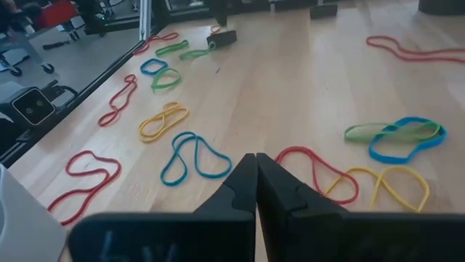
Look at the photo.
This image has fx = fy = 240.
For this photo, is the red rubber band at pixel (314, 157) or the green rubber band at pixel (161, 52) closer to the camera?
The red rubber band is closer to the camera.

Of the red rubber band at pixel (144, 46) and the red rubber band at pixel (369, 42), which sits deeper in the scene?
The red rubber band at pixel (144, 46).

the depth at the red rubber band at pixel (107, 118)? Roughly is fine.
Somewhere near 346 mm.

